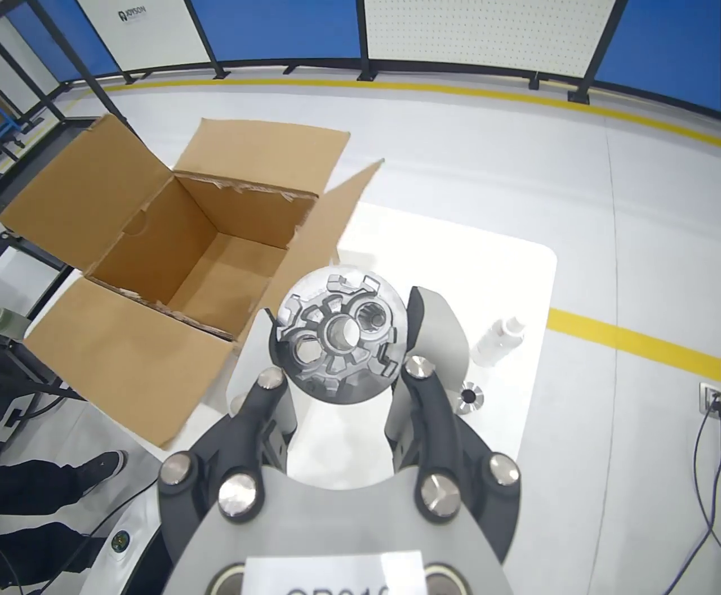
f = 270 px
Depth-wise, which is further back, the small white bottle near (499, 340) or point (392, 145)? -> point (392, 145)
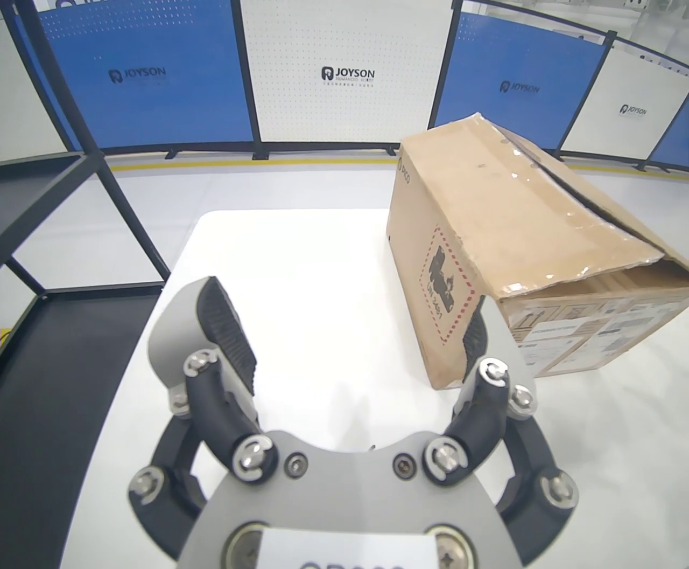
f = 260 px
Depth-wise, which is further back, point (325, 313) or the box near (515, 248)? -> point (325, 313)
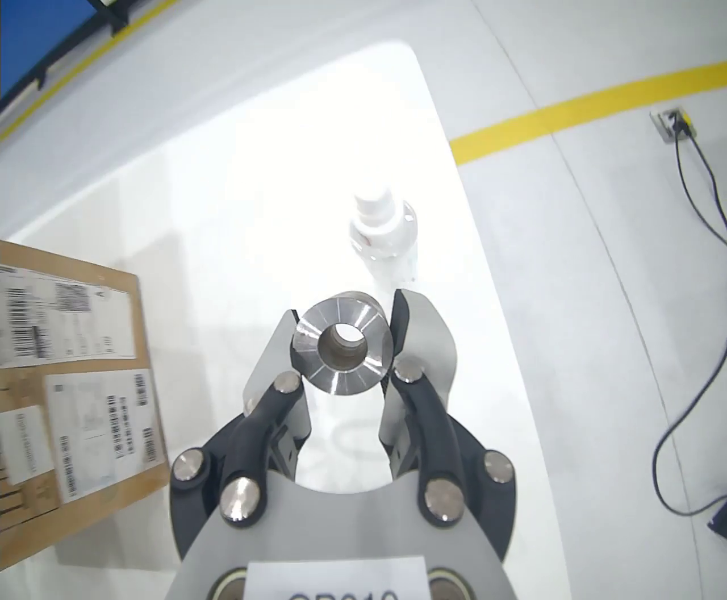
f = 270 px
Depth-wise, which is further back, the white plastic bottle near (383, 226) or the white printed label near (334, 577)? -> the white plastic bottle
